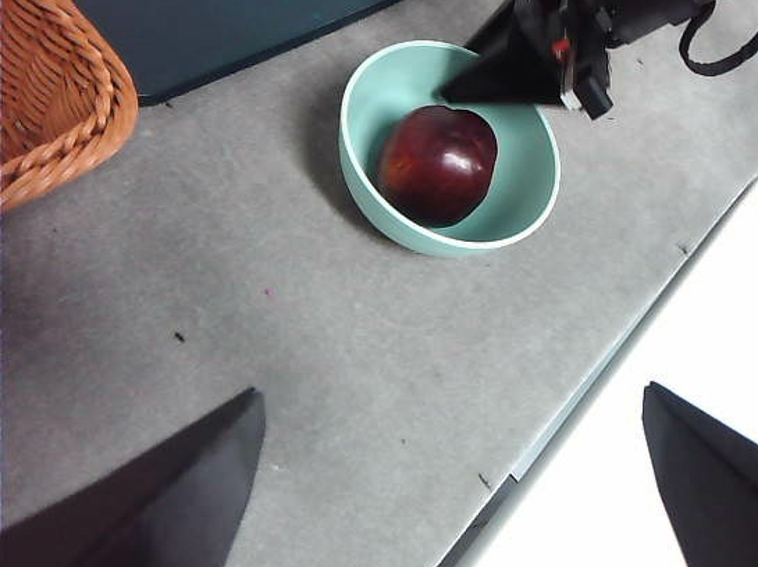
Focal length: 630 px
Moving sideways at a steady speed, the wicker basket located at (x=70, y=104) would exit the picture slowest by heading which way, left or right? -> Right.
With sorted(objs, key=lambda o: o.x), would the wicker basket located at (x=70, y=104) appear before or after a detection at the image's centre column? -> Before.
